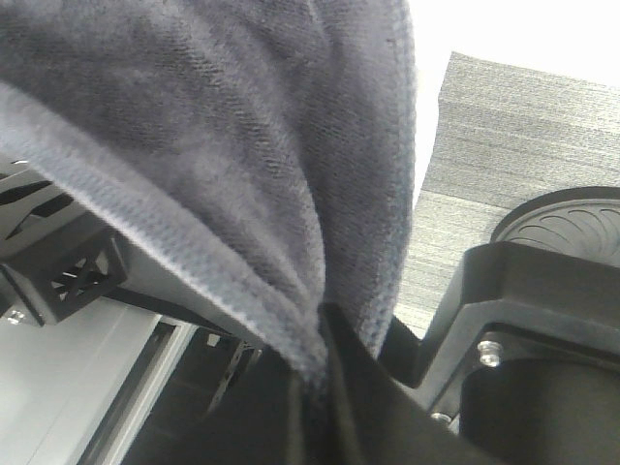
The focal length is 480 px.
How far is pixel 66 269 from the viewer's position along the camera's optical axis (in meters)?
0.293

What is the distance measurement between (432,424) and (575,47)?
117 mm

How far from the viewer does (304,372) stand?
0.300 ft

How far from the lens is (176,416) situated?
1.107 feet

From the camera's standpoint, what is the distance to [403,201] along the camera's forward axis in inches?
5.07

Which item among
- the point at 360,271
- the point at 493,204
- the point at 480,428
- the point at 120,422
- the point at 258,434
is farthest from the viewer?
the point at 493,204

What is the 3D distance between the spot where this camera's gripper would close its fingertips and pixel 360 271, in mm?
23

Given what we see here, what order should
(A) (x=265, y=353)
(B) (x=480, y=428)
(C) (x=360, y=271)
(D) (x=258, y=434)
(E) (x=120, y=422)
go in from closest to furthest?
1. (D) (x=258, y=434)
2. (A) (x=265, y=353)
3. (C) (x=360, y=271)
4. (B) (x=480, y=428)
5. (E) (x=120, y=422)

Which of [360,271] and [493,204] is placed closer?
[360,271]

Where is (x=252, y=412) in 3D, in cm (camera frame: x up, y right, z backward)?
(-2.9, -0.9, -7.3)

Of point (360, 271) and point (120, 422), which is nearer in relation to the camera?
point (360, 271)

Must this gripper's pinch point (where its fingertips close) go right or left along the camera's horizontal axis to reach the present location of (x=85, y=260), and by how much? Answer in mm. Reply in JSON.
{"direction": "left", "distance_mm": 149}

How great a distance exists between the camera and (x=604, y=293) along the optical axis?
0.556 feet

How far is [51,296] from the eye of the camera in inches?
11.28

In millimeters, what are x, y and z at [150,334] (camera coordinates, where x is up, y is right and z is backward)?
(-93, -125, -383)

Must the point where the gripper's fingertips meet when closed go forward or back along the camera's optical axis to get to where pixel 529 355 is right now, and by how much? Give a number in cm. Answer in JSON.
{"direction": "forward", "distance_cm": 5.1}

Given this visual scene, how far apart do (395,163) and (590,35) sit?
0.212 feet

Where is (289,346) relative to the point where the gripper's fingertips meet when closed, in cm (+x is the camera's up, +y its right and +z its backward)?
(0.6, -0.4, 2.7)

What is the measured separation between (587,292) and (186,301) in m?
0.276

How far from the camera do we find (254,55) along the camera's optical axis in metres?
0.150

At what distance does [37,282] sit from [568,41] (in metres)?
0.273

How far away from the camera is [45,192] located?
0.319 meters

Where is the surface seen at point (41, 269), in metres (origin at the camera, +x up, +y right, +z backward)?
(-0.030, -0.149, -0.271)

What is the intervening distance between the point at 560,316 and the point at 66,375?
1.102 ft

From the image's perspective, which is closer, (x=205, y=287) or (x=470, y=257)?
(x=205, y=287)

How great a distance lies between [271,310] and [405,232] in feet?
0.151

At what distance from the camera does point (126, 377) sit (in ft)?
1.203
